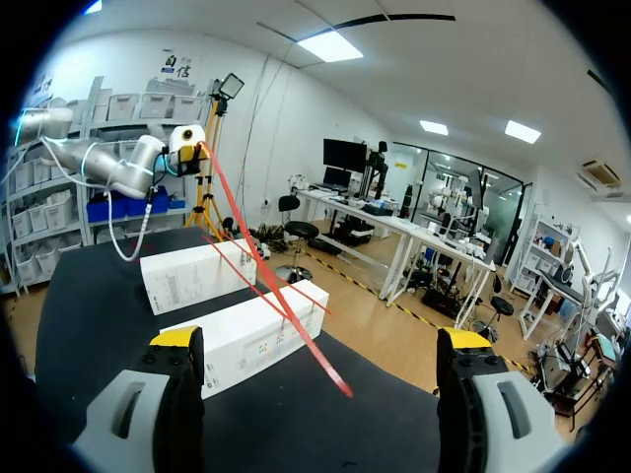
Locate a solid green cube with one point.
not in frame
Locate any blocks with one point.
(x=246, y=335)
